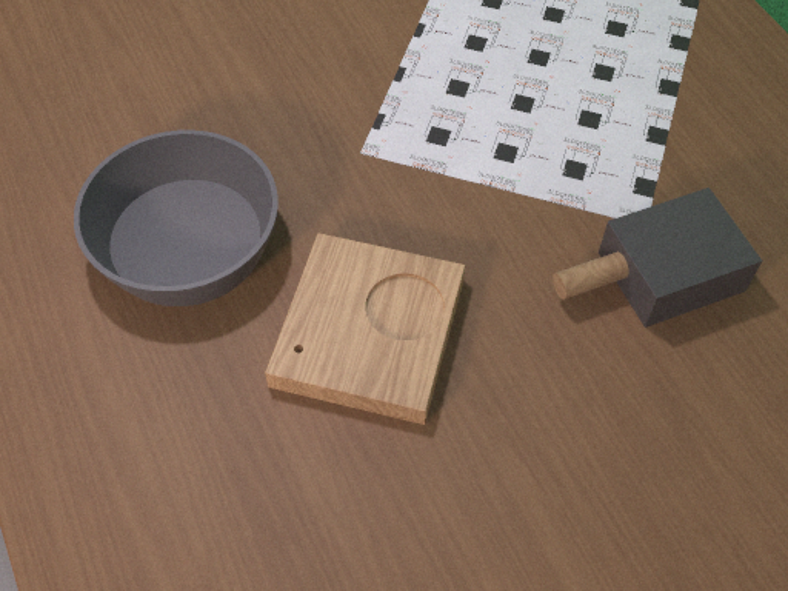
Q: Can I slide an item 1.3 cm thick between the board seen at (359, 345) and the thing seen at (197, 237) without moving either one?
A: yes
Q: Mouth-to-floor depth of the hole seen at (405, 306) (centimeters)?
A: 0.4 cm
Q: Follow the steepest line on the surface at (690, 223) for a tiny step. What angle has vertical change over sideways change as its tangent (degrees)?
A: 0°
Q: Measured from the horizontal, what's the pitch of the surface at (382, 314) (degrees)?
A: 0°
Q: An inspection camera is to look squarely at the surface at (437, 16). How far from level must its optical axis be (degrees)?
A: 90°
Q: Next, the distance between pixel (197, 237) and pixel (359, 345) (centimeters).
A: 14.7 cm
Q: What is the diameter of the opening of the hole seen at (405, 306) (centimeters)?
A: 5.0 cm
